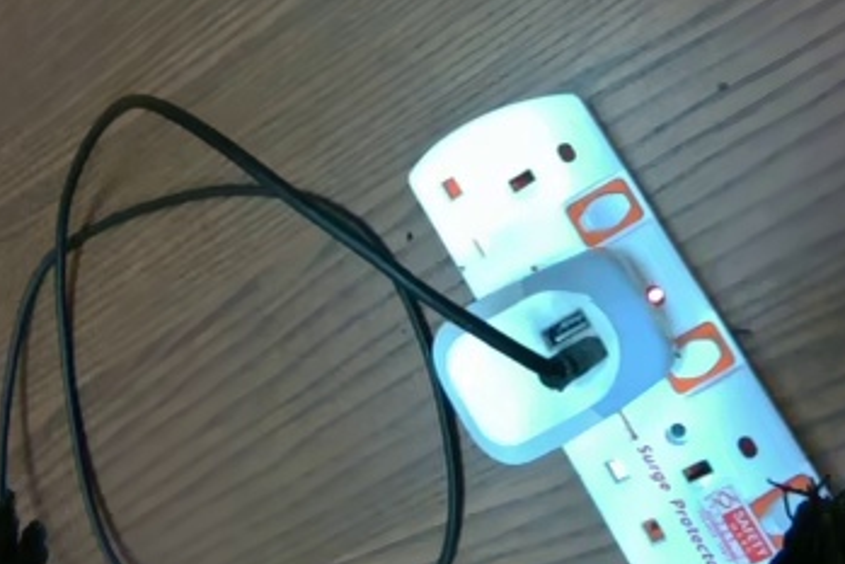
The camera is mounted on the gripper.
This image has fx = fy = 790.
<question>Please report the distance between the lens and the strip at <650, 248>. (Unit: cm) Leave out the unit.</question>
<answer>25.4</answer>
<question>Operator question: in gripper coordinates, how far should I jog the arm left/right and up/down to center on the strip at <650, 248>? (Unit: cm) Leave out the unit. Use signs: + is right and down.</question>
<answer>(7.8, 3.4)</answer>
